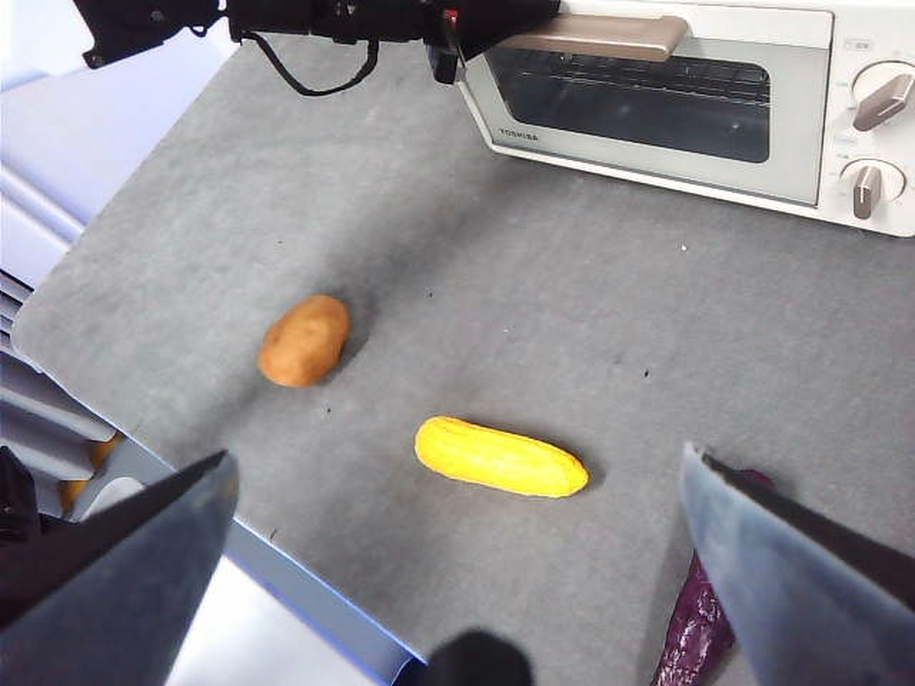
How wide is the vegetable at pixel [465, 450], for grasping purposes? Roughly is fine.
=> 0.04 m.
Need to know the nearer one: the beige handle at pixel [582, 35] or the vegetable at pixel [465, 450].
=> The beige handle.
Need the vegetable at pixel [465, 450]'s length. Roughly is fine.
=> 0.13 m.
